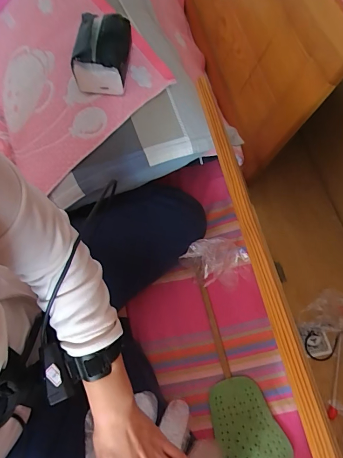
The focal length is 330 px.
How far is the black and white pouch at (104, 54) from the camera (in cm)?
55.6
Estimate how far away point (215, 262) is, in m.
0.624
